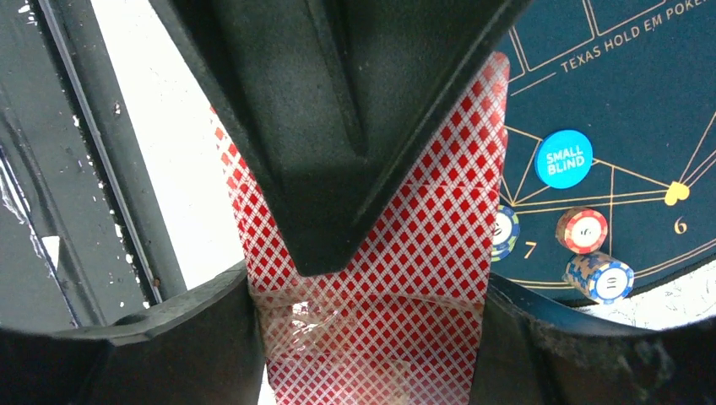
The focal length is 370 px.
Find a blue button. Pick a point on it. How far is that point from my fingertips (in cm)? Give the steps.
Where the fingertips would meet: at (359, 251), depth: about 14.9 cm
Blue button: at (562, 159), depth: about 31.1 cm
Ahead = object depth - fingertip depth = 31.1 - 14.9 = 16.2 cm
Right of the fingertips: about 17.3 cm
Down from the fingertips: about -5.8 cm
Total distance = sqrt(ahead^2 + right^2 + down^2) = sqrt(16.2^2 + 17.3^2 + (-5.8)^2) = 24.4 cm
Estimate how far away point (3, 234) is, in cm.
28.8
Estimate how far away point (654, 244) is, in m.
0.344
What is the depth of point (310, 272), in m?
0.089
